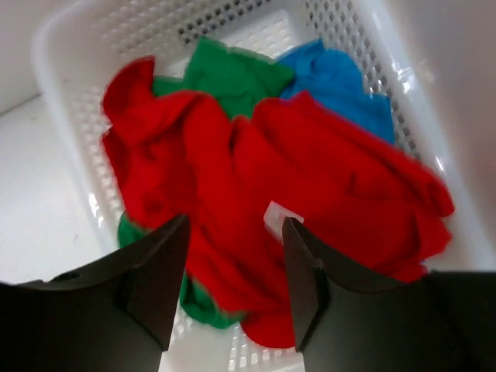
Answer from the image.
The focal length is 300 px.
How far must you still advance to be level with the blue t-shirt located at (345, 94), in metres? 0.139
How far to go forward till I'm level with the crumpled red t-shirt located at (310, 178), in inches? 2.3
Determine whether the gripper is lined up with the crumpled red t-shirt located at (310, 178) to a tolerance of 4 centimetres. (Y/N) N
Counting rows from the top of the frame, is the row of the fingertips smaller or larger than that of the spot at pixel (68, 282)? smaller
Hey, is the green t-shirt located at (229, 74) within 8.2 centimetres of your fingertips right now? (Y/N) N
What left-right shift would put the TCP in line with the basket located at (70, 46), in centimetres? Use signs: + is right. -15.9
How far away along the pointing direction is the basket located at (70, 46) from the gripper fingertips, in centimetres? 19.4
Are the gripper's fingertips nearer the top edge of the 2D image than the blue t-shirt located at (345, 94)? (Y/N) N
